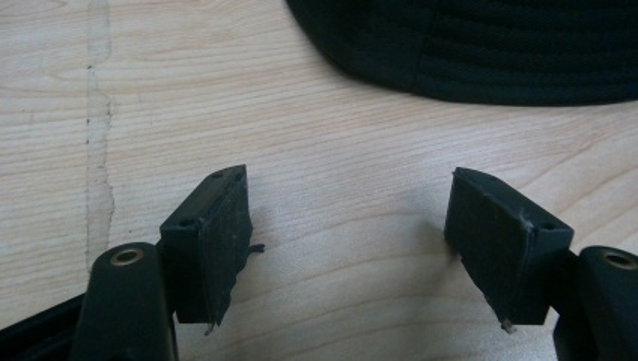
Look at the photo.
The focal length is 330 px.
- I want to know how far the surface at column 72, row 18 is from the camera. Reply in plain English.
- The surface at column 72, row 18 lies at roughly 0.156 m from the camera.
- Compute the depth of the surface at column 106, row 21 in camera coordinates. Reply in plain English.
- The distance between the lens and the surface at column 106, row 21 is 0.155 m.
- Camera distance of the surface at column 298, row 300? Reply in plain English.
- From the lens, the surface at column 298, row 300 is about 0.095 m away.
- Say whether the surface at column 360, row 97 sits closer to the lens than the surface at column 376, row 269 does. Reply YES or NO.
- NO
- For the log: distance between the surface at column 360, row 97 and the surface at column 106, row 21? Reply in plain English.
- The surface at column 106, row 21 lies at a distance from the surface at column 360, row 97 of about 0.128 m.
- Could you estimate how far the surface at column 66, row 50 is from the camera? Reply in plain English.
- The range from the camera to the surface at column 66, row 50 is 0.145 m.
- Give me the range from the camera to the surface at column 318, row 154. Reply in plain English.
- Measured from the camera, the surface at column 318, row 154 is 0.120 m away.
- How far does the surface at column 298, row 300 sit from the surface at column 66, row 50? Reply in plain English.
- The estimated distance from the surface at column 298, row 300 to the surface at column 66, row 50 is 0.151 m.
